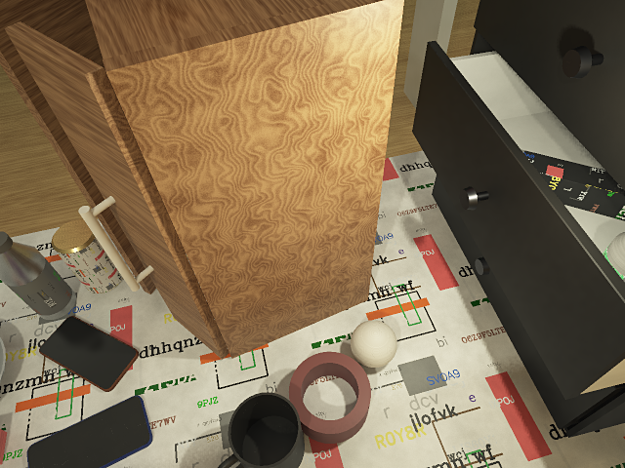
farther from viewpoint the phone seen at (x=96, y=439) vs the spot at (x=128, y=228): The phone seen at (x=96, y=439)
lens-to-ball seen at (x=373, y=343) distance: 61.2 cm
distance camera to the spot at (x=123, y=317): 72.3 cm
